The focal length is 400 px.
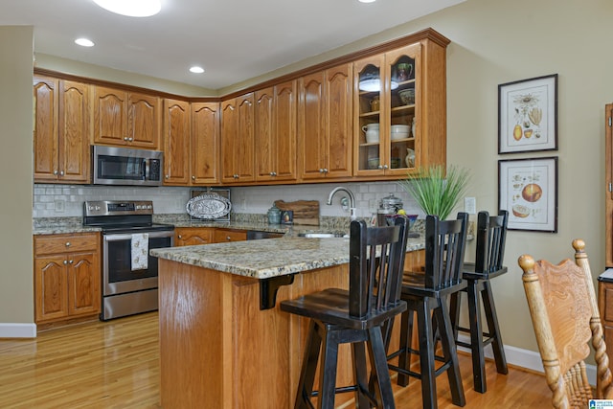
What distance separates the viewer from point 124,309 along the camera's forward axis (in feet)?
12.6

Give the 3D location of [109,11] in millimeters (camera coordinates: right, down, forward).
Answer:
(-1519, -1485, 3049)

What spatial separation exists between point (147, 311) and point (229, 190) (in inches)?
72.1

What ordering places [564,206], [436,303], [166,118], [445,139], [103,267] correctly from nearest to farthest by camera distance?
[436,303] → [564,206] → [445,139] → [103,267] → [166,118]

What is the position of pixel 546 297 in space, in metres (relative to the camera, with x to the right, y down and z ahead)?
(0.67, 0.26, 1.11)

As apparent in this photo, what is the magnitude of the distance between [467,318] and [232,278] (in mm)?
2074

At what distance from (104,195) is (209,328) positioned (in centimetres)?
324

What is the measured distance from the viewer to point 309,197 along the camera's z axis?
4238mm

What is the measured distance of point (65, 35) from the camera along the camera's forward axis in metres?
3.50

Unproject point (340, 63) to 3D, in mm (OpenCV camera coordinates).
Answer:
(293, -1214, 3408)

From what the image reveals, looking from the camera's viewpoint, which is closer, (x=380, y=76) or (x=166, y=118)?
(x=380, y=76)

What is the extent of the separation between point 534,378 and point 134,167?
4.02 m

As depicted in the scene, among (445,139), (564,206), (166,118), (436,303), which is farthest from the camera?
(166,118)

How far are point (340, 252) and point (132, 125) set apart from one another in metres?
3.31

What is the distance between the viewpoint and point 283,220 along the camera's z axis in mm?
4316

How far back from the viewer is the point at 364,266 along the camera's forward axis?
4.53 feet

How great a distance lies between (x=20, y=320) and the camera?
329 cm

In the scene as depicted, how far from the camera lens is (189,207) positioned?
4980 millimetres

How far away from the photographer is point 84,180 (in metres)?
3.93

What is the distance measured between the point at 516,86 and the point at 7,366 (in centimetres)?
396

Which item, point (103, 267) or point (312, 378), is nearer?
point (312, 378)

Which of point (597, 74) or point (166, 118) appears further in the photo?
point (166, 118)

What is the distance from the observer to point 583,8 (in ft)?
7.93
